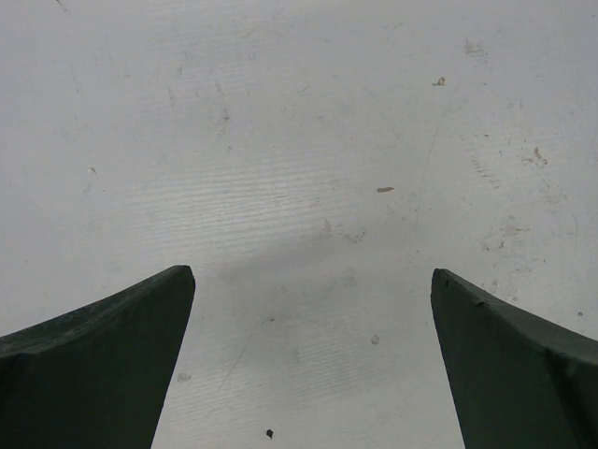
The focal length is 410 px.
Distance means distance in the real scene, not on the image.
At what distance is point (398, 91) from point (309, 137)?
0.248 feet

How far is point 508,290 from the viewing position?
29.7 cm

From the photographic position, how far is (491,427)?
9.0 centimetres

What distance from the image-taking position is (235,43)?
11.41 inches

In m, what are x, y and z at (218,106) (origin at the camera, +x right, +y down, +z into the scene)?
(-0.056, -0.083, 0.288)

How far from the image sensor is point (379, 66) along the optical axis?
296 mm

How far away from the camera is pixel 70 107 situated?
28.1 cm

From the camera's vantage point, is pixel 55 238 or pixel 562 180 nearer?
pixel 55 238

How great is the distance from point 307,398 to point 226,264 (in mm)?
112

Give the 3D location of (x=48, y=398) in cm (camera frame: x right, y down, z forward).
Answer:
(-4.6, 3.2, 7.6)

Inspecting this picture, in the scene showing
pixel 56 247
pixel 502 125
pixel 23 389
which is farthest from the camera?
pixel 502 125

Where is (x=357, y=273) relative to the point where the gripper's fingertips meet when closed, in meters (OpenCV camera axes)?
(0.038, 0.017, 0.142)

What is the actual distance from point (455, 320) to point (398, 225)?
0.181 m

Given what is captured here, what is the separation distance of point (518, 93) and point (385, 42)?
111 mm

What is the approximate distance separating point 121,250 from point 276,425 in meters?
0.162

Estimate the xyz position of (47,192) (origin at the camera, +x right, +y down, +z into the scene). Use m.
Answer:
(-0.168, -0.021, 0.279)

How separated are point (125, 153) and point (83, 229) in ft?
0.191

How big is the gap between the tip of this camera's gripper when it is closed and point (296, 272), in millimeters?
140

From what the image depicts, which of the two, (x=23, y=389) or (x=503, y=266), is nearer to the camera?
(x=23, y=389)

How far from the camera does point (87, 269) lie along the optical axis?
11.00 inches

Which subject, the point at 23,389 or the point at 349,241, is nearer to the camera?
the point at 23,389

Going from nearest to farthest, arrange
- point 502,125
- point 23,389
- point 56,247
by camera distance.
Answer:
point 23,389 < point 56,247 < point 502,125

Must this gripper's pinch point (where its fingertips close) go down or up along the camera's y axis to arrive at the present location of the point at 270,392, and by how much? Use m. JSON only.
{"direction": "down", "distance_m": 0.099}

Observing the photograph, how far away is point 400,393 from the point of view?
0.290m

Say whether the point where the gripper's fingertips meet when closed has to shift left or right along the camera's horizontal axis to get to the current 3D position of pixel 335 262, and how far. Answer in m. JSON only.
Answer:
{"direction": "right", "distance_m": 0.022}

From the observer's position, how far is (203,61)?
288 mm

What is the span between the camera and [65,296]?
278 mm
